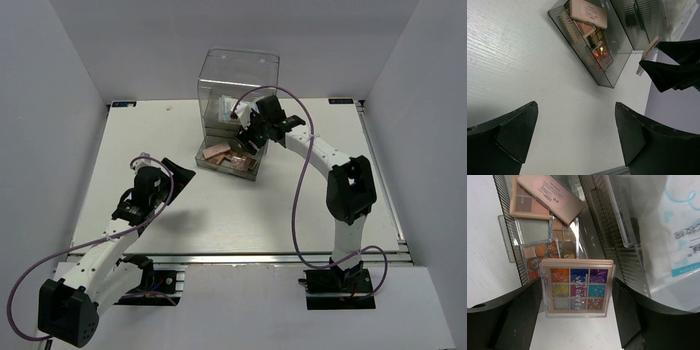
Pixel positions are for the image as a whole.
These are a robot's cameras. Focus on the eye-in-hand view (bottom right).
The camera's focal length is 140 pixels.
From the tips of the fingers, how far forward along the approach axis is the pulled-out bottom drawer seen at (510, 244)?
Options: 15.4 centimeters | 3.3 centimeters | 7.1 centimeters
7.1 centimeters

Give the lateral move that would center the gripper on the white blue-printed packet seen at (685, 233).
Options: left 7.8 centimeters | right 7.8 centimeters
right 7.8 centimeters

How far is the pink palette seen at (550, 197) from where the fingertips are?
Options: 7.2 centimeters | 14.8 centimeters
14.8 centimeters

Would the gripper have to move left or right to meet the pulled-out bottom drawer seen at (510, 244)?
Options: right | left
left

